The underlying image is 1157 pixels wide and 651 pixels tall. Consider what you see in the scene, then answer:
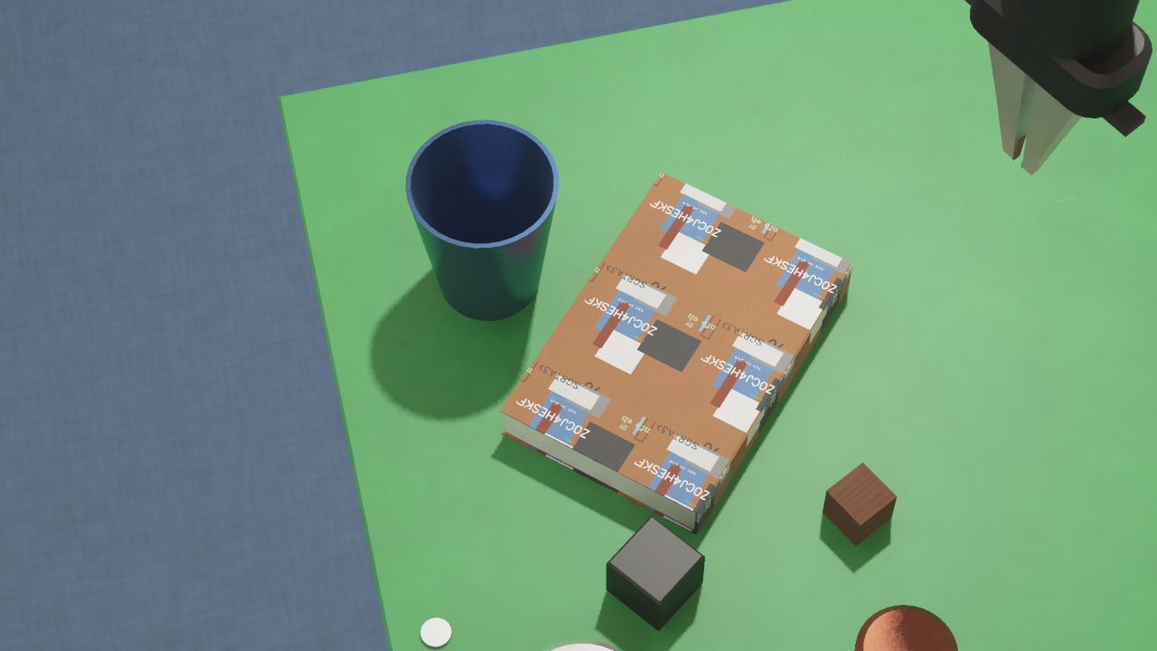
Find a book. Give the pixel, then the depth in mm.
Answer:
(676, 352), 1424 mm

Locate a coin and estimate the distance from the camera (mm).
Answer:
(436, 632), 1364 mm

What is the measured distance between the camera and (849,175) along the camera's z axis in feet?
4.993

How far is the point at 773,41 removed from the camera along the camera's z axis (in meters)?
1.576

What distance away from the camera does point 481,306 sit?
1449 mm

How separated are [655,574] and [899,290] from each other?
26.5 cm

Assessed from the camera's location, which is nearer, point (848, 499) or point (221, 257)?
point (848, 499)

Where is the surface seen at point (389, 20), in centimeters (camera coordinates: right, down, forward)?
(-19.9, -32.1, 249.8)

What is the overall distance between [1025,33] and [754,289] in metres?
0.423

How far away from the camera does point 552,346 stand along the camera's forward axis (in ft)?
4.681

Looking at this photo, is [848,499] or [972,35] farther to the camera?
[972,35]

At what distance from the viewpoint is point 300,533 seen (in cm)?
220.0

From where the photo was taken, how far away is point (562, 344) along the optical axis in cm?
142.8

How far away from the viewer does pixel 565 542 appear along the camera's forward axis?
1394 millimetres

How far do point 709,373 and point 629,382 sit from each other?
48 mm

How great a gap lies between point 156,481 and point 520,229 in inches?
33.64

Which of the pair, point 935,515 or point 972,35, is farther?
point 972,35

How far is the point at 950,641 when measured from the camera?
3.993ft

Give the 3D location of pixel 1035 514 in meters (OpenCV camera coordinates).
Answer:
(0.269, 0.111, 1.401)
